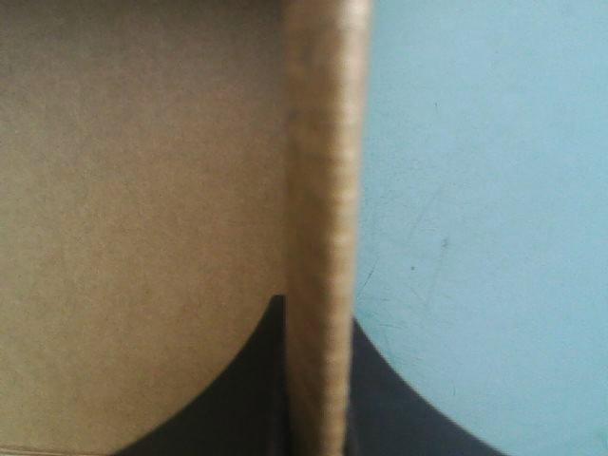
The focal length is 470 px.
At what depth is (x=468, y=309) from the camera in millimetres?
403

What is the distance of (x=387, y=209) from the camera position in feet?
1.444

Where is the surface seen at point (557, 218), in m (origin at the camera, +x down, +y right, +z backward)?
(0.011, 0.227, -0.422)

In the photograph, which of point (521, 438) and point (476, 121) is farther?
point (476, 121)

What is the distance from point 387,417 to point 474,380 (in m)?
0.357

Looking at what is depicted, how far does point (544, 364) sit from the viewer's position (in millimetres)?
383

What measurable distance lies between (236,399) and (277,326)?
1.05 inches

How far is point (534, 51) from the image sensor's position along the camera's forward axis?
482mm

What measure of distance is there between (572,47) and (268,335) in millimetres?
510

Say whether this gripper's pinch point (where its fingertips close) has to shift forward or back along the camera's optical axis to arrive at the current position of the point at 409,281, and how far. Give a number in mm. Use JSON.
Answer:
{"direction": "forward", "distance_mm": 293}

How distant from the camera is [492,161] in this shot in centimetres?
44.6

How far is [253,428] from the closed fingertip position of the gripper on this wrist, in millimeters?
58

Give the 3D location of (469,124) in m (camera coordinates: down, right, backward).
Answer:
(-0.079, 0.163, -0.461)

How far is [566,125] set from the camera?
0.451m

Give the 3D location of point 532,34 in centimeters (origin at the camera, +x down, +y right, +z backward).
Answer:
(-17.7, 23.7, -48.9)

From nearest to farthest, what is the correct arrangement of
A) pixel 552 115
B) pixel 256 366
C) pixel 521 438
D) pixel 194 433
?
1. pixel 194 433
2. pixel 256 366
3. pixel 521 438
4. pixel 552 115

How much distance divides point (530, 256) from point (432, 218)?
8.8 cm

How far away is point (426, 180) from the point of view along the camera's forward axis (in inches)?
17.56

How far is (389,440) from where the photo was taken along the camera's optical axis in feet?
0.206

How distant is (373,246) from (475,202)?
102 millimetres

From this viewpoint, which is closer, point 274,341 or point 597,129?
point 274,341

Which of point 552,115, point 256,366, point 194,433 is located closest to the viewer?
point 194,433

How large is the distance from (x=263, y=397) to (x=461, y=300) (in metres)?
0.365

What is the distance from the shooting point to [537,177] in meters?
0.437

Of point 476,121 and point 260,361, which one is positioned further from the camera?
point 476,121

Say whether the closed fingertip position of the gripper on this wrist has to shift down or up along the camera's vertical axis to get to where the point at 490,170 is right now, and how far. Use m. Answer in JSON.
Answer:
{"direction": "up", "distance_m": 0.065}

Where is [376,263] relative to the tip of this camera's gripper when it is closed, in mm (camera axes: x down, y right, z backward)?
(20, 65, -302)
